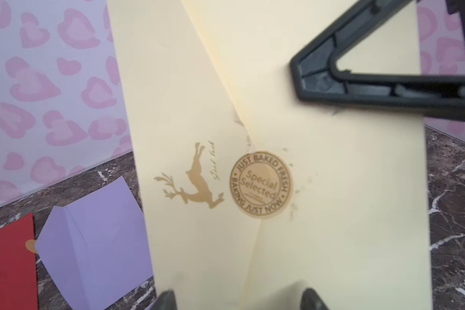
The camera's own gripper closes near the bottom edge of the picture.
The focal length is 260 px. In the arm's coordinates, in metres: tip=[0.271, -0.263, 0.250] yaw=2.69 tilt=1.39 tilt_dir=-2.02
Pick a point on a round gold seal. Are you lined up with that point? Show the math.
Round gold seal: at (261, 186)
Where the gripper would land if it went straight down: (237, 308)
Error right in the picture ≈ 0.010 m
Error up in the picture ≈ 0.026 m
Picture right, in the arm's axes = (cos(yaw), sin(yaw)) = (cos(2.69), sin(2.69)) = (-0.900, 0.436)
Picture up, in the arm's axes = (-sin(yaw), cos(yaw)) = (-0.436, -0.900)
Move = error right × picture right + error up × picture up = 0.010 × (-0.900, 0.436) + 0.026 × (-0.436, -0.900) = (-0.020, -0.019) m
Target = tip + move = (0.271, -0.263) + (-0.020, -0.019) = (0.251, -0.282) m
Length of the move = √((-0.020)² + (-0.019)²) = 0.028 m
Lined up (within 0.02 m)? 0.028 ≥ 0.02, so no
